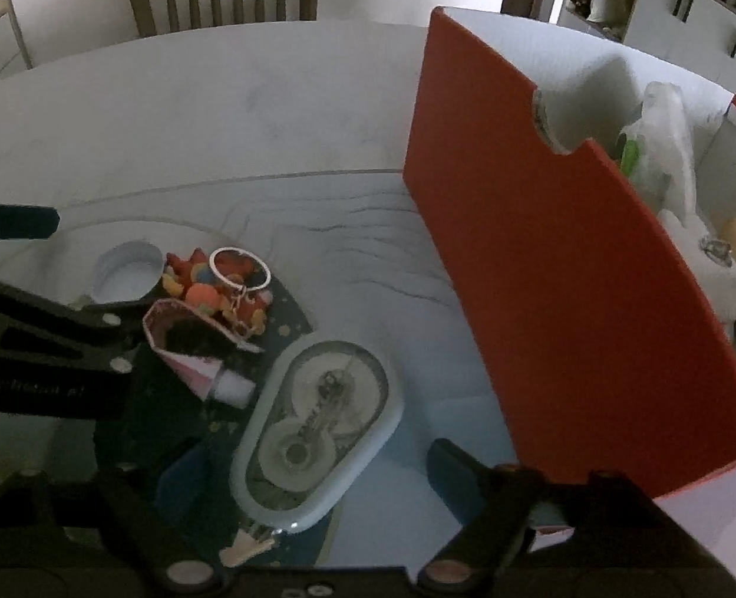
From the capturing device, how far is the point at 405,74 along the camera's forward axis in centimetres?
35.6

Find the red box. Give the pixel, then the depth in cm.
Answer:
(555, 271), 13.4 cm

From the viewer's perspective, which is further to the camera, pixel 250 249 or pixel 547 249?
pixel 250 249

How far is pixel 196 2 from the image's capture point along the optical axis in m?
0.845

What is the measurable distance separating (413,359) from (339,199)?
10.6 centimetres

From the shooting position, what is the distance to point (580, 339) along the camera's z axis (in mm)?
124

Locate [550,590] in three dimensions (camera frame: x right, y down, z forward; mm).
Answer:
(27, 39, 47)

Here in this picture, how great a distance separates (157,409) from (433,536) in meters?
0.121

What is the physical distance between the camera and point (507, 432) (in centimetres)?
17.2

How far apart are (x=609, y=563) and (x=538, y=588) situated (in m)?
0.015

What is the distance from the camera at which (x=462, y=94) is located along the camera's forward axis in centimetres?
17.0

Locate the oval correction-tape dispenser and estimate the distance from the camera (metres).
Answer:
[316,430], 0.151 metres

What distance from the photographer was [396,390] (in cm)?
16.1

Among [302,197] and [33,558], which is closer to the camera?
[33,558]

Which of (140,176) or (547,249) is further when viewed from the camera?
(140,176)

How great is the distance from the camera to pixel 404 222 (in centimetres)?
23.9

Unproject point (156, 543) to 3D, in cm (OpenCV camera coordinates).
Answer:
(-3.3, 3.8, 5.6)

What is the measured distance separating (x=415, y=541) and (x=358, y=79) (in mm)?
339

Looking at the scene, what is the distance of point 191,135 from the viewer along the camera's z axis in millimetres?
275
